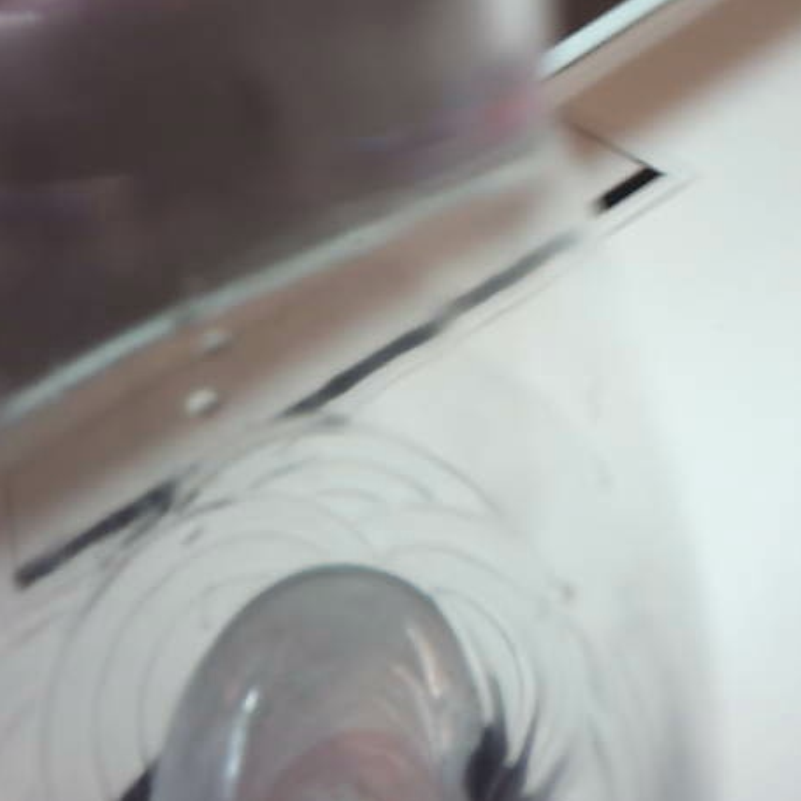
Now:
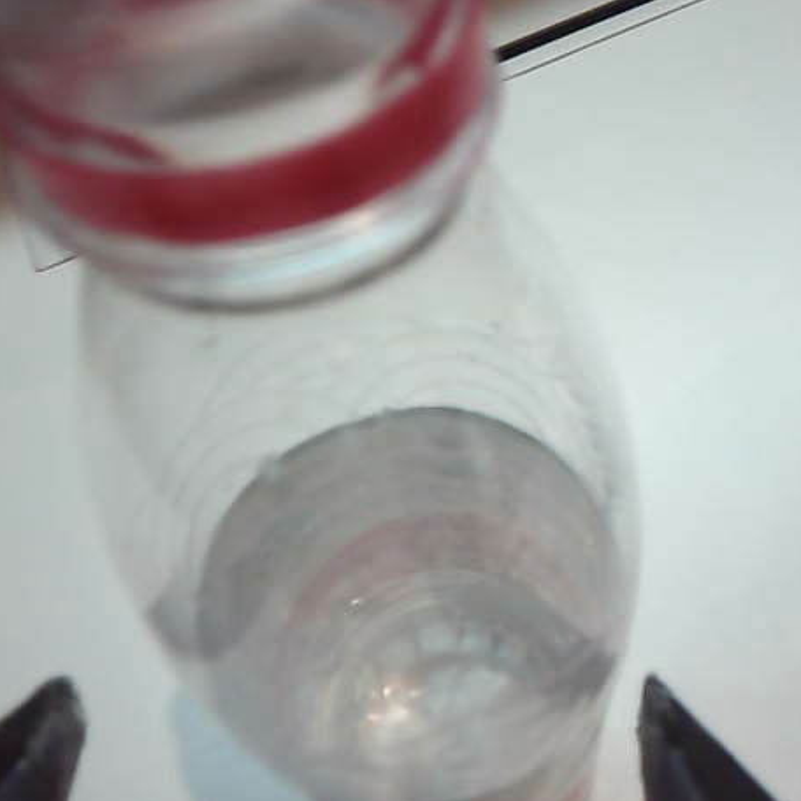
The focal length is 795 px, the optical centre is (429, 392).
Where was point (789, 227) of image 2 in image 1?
[769, 523]
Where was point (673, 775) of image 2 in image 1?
on the gripper
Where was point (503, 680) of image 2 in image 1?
out of view
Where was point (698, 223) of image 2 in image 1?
[658, 524]
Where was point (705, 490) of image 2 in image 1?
out of view
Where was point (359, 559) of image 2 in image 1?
out of view
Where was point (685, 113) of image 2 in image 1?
[647, 364]
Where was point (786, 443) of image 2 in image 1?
out of view
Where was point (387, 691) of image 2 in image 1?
out of view
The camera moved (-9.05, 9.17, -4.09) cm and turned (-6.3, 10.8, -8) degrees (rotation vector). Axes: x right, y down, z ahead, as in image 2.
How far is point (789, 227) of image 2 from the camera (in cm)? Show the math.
Match in image 1: (769, 523)
Lens distortion: small
Without the rotation = (769, 523) rotated by (6.3, -10.8, 8) degrees = (586, 462)
Disparity in y = 462 − 227 = 235 px
Pixels from centre = 462 − 392 = 70 px
Depth = (focal length × move down − pixels from centre × move ahead) / disparity = (795 × 9.17 − 70 × (-4.09)) / 235 = (7290.15 − (-286.3)) / 235 = 7576.45 / 235 = 32.2 cm
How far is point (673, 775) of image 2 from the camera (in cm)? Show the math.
Match in image 1: it moves with the camera, so can't triangulate
Depth by eye ≈ 8.9 cm
